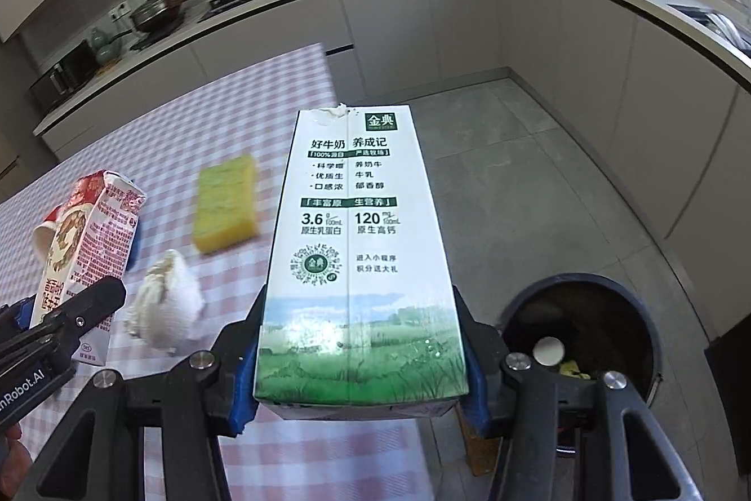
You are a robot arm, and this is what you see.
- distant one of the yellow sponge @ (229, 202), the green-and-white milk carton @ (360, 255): yellow sponge
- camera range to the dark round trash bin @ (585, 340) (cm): 43
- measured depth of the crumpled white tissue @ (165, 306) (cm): 22
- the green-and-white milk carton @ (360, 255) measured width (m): 0.05
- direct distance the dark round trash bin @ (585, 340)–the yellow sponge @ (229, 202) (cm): 54
